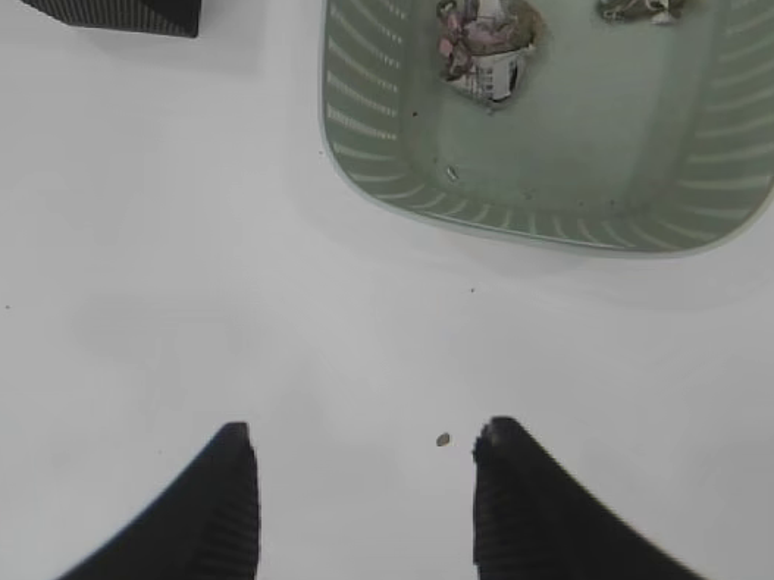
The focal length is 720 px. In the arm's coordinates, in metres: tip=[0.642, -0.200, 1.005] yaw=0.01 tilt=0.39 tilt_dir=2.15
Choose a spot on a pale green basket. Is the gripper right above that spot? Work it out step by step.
Pale green basket: at (752, 81)
Spot straight below the gripper: (453, 297)
Error right in the image ≈ 0.109 m
Error up in the image ≈ 0.085 m
Image right, in the arm's axes = (cos(yaw), sin(yaw)) = (cos(0.01), sin(0.01)) = (1.000, 0.010)
Image up, in the arm's axes = (-sin(yaw), cos(yaw)) = (-0.010, 1.000)
Move = error right × image right + error up × image up = 0.109 × (1.000, 0.010) + 0.085 × (-0.010, 1.000) = (0.108, 0.086) m
Goal = tip + move = (0.642, -0.200) + (0.108, 0.086) = (0.750, -0.114) m
Length of the move = √(0.108² + 0.086²) = 0.138 m
Lined up (within 0.02 m)? 0.138 ≥ 0.02, so no
